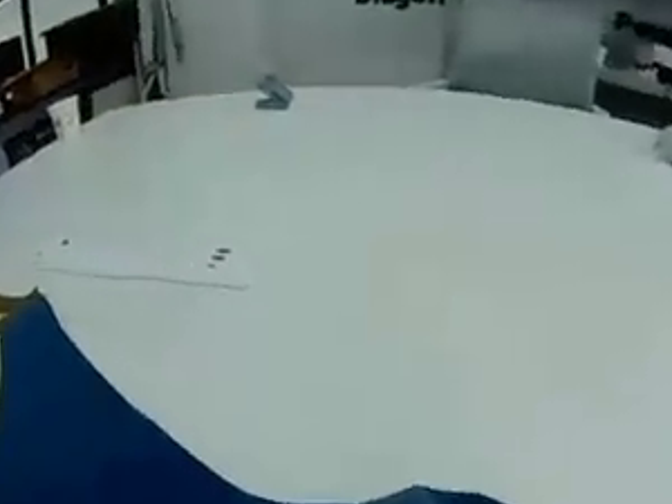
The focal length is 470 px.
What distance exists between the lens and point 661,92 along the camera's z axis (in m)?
1.466

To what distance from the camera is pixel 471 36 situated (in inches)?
57.06

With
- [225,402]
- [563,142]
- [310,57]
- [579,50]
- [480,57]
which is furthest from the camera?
[310,57]

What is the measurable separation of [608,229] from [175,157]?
0.520m

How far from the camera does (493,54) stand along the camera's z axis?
4.693 ft

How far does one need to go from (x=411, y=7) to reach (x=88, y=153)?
2006 mm

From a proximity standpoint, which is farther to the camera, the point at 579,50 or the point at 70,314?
the point at 579,50

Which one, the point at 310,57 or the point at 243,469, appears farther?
the point at 310,57

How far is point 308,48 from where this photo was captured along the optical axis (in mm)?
2476

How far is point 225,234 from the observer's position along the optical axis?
15.76 inches

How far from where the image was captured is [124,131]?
80.7cm

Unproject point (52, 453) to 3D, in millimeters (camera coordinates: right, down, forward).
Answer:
(-164, 97, 213)

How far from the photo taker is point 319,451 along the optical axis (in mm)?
209

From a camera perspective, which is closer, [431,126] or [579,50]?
[431,126]

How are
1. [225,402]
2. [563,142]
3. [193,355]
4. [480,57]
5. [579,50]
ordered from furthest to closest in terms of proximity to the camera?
[480,57], [579,50], [563,142], [193,355], [225,402]

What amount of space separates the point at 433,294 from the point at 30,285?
364 millimetres

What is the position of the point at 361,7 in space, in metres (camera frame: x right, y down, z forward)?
(0.076, -1.317, 2.295)

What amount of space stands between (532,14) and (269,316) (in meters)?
1.493

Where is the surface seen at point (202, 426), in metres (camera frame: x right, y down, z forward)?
(-0.072, 0.087, 0.229)

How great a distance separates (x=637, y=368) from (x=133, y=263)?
1.266 ft

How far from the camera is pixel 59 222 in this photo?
492mm

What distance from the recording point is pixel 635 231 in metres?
0.369

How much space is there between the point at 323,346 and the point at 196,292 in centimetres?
11.7
